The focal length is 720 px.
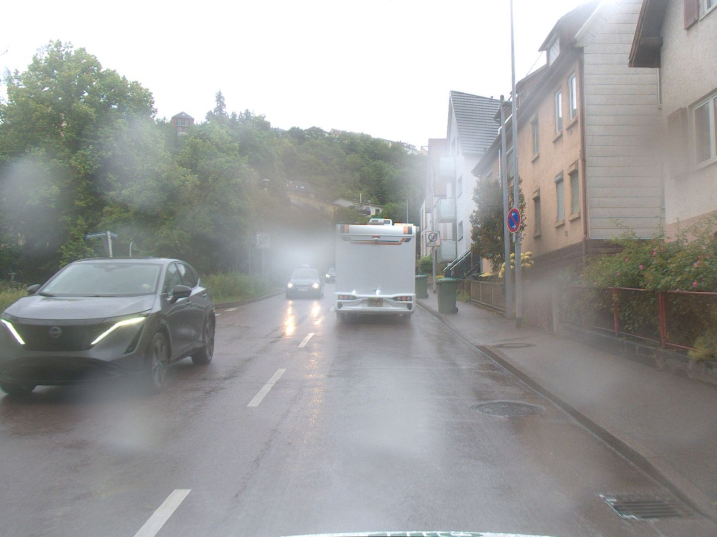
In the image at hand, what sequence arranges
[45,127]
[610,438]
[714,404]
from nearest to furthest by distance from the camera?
[610,438] < [714,404] < [45,127]

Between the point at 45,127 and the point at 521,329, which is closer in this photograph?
the point at 521,329

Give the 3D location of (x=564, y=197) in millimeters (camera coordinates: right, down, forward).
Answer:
(6630, -2168, 22986)

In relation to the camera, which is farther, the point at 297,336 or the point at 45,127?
the point at 45,127

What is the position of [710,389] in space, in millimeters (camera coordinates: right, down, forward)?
(3880, 1279, 7821)

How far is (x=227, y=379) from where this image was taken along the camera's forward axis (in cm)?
987

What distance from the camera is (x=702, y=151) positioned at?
14368 mm

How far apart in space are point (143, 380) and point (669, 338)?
7295 millimetres

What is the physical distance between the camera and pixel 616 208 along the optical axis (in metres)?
20.3

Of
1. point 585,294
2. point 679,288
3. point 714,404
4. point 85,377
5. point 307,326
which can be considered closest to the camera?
point 714,404

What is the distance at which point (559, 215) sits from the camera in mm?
23782

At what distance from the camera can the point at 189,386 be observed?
932 centimetres

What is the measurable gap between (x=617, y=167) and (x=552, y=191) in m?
4.21

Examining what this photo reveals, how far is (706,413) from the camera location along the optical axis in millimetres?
6905

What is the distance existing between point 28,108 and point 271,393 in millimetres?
35030

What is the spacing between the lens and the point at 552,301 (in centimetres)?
1610

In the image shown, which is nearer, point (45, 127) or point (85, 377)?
point (85, 377)

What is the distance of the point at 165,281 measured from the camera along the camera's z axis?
1071 cm

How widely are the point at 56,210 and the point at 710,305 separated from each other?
4170 centimetres

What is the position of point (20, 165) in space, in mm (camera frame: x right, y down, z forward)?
(-16853, -4903, 36820)

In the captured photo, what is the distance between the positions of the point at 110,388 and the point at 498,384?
4874 millimetres

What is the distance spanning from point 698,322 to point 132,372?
697cm

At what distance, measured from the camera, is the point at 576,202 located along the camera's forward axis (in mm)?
22049
